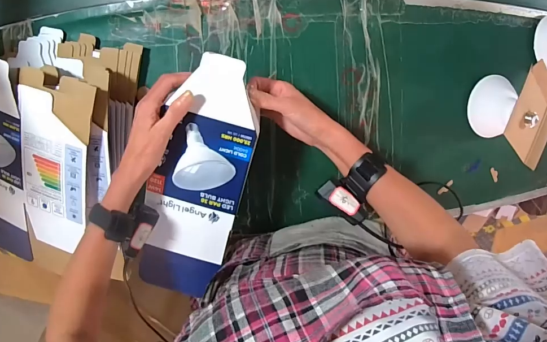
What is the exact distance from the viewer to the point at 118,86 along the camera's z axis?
479mm

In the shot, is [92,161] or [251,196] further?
[251,196]

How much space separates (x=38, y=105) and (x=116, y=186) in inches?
6.66

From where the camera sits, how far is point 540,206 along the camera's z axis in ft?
4.34

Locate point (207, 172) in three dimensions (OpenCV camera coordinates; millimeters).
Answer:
(-82, 3, 429)

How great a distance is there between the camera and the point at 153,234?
18.19 inches

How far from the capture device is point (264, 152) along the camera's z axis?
22.14 inches

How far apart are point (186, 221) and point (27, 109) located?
274 mm

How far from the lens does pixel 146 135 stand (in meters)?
0.38

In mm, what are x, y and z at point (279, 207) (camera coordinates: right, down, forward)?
(10, 61, 590)

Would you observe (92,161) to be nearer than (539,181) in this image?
Yes

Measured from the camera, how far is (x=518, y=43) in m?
0.50

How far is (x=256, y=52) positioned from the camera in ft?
1.62

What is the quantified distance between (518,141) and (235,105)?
43.2cm

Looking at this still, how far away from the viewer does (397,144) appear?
0.56m

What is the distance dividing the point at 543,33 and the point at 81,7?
2.716 feet

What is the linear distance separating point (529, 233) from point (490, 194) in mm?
1327

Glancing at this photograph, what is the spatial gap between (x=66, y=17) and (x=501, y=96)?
0.75m

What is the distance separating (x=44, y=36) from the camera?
17.45 inches

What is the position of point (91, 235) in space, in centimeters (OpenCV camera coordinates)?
(-20.9, 8.0, 35.6)
